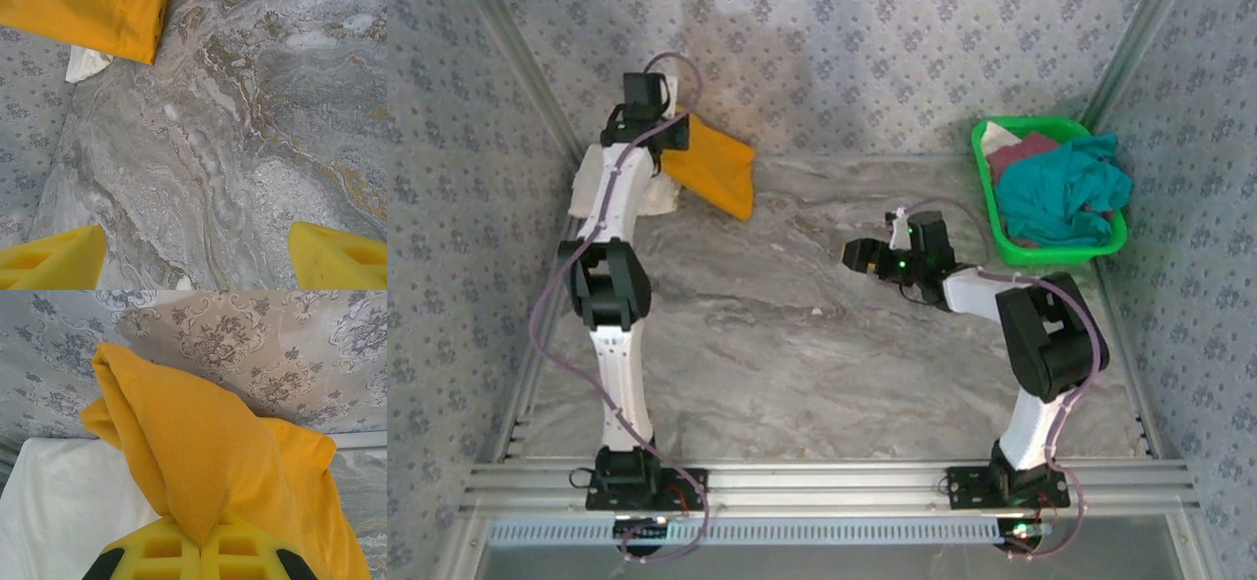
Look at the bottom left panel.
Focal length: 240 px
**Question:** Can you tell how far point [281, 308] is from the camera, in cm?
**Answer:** ~15.6 centimetres.

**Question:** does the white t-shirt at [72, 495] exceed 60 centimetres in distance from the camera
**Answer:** No.

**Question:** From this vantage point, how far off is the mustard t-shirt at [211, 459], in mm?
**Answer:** ~89 millimetres.

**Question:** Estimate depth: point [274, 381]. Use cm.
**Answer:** ~22.4 centimetres.

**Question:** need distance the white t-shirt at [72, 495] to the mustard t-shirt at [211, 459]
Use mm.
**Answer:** ~255 millimetres.

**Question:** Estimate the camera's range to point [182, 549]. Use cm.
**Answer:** ~6.4 centimetres.

